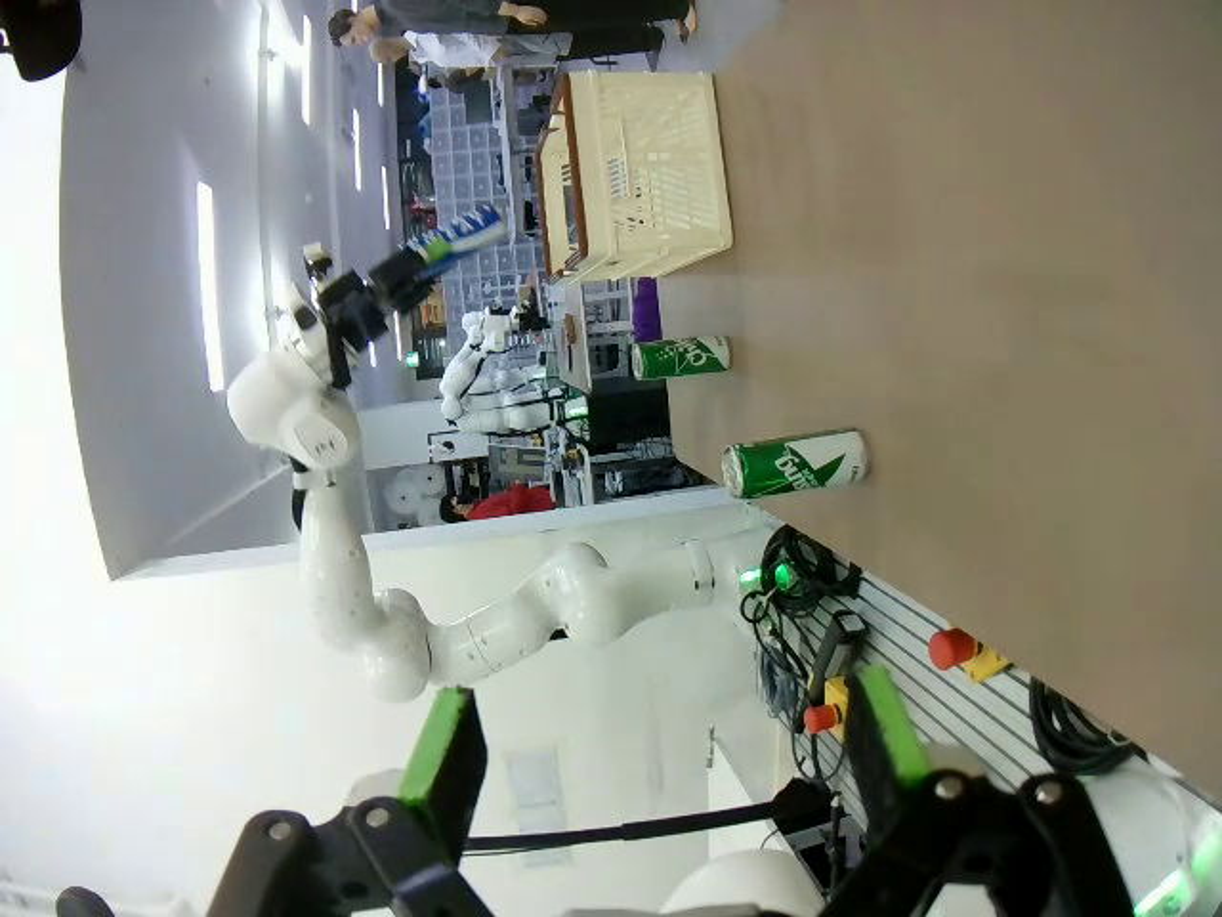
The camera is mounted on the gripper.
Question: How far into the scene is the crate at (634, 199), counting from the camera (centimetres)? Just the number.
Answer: 83.5

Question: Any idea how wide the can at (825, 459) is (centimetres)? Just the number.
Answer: 4.8

